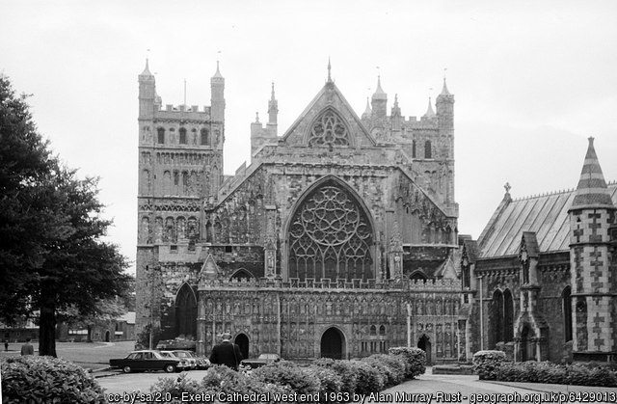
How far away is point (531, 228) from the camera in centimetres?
5434

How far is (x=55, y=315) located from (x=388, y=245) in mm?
26401

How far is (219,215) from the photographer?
75.6 meters

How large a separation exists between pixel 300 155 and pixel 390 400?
47.7m

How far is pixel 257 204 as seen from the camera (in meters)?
76.2

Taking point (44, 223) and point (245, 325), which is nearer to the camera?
point (44, 223)

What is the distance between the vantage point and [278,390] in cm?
2288

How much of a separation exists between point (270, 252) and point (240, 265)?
287 centimetres

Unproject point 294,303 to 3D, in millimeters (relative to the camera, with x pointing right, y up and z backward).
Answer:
(-982, -7114, -73188)

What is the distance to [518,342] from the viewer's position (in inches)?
2003

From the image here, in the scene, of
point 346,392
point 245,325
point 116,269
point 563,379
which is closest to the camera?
point 346,392

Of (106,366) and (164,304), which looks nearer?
(106,366)

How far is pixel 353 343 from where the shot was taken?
73.0 metres

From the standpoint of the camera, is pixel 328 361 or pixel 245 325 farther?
pixel 245 325

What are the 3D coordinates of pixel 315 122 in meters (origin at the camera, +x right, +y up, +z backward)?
(0.54, 5.93, -78.06)

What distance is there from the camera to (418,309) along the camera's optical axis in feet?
242

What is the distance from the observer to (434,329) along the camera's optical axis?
73250 mm

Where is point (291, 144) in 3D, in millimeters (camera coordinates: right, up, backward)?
(-1244, 4267, -76812)

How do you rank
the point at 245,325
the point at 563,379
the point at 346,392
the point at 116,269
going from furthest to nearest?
the point at 245,325, the point at 116,269, the point at 563,379, the point at 346,392

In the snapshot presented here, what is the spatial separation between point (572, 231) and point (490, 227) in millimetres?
14622

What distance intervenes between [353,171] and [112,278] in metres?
24.1

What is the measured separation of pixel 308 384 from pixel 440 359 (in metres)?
46.5

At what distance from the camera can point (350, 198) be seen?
7712 centimetres
